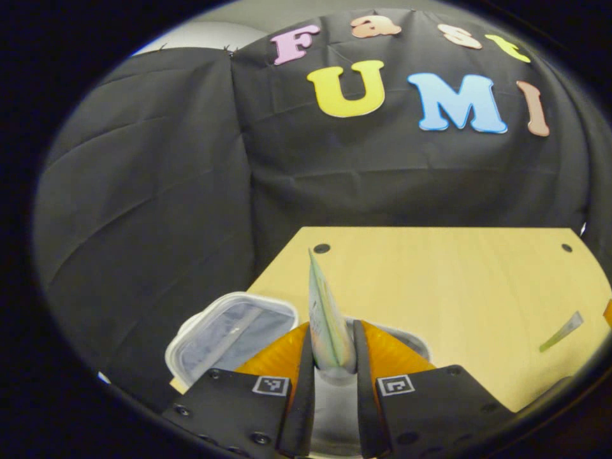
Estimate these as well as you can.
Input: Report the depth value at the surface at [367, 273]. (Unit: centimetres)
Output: Around 52.1 cm
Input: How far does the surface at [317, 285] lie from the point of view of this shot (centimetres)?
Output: Around 12.4 cm
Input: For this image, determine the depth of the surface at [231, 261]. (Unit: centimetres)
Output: Around 111.3 cm
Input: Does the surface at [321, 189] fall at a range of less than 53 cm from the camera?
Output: Nope
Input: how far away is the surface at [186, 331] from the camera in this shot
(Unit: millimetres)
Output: Around 355 mm
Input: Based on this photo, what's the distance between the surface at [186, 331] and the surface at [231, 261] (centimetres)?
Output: Around 77.5 cm
